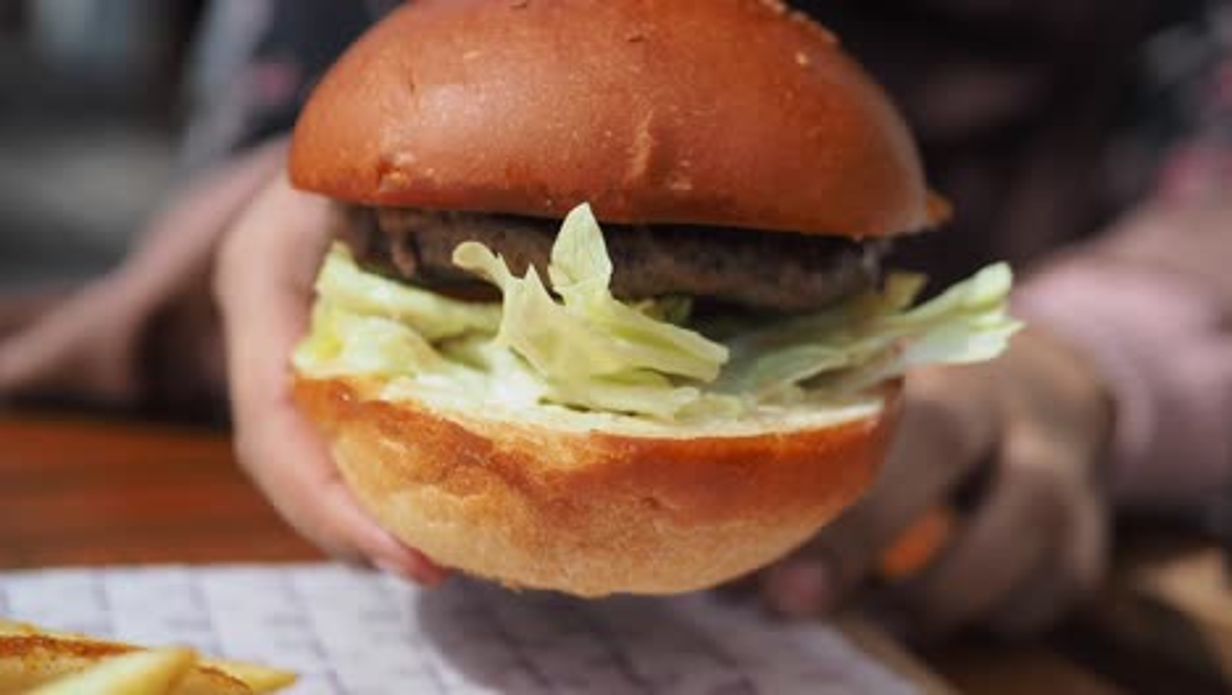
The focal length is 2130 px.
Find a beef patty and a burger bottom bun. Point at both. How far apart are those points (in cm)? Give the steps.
Beef patty: at (633, 254), depth ≈ 37.7 cm
Burger bottom bun: at (590, 490), depth ≈ 37.1 cm
Offset across the image ≈ 4.2 cm
Depth offset = 37.7 − 37.1 = 0.6 cm
Straight-line distance = √(offset across the image² + depth offset²) = √(4.2² + 0.6²) = 4.2 cm
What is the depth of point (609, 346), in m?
0.371
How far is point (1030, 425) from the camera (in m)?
0.539
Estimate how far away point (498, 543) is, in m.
0.382
